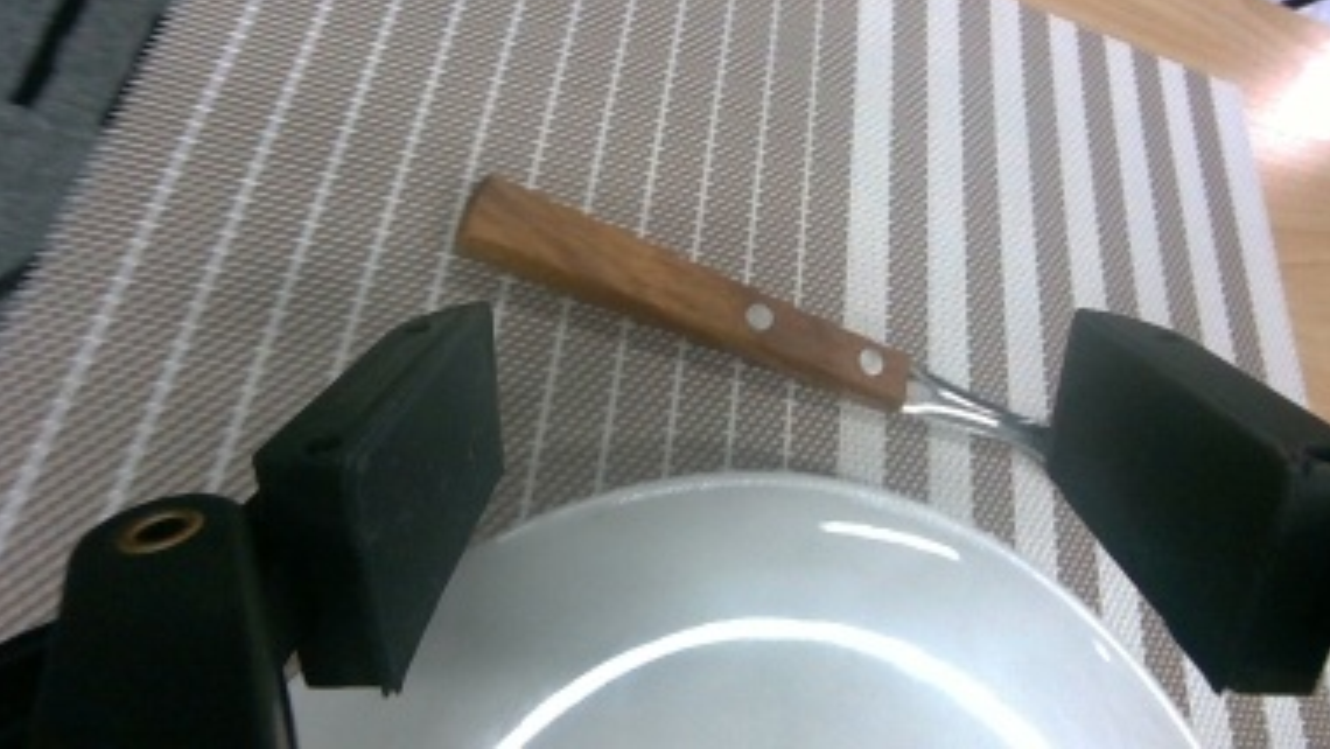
How far should the jaws open to grab the wooden handle? A rough figure will do. Use a full sentence. The width across the wooden handle works out to 14 mm.
How far is the striped placemat at [911, 152] to the white plate at [719, 610]? A rough figure will do. Use a full sentence. A straight line from the striped placemat at [911, 152] to the white plate at [719, 610] would be 130 mm long.
the depth at the wooden handle? A rough figure will do. Use a full sentence. The depth at the wooden handle is 147 mm.
What's the end-to-end length of the wooden handle? A rough figure will do. Use a full sentence. Judging from the image, the wooden handle is about 98 mm long.
From where the camera stands, is the striped placemat or the white plate closer? Use a full sentence. In this photo, of the striped placemat and the white plate, the one closer to the camera is the white plate.
